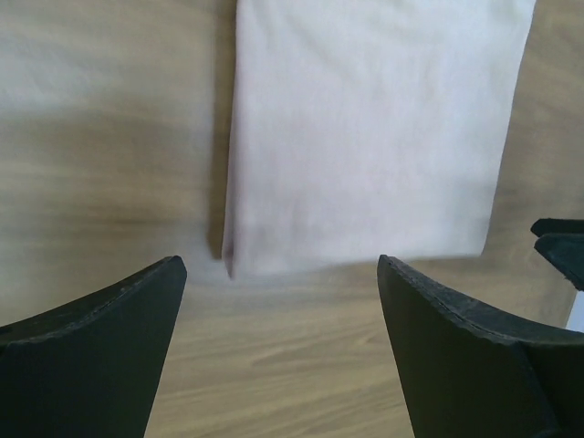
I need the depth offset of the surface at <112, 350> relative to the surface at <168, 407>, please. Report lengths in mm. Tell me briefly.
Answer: Around -123 millimetres, I think.
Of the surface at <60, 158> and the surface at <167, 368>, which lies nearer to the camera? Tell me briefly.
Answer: The nearer one is the surface at <60, 158>.
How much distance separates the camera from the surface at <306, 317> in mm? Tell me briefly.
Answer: About 250 millimetres from the camera.
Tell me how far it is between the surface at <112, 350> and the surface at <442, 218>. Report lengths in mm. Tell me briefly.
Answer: About 264 millimetres, straight-line.
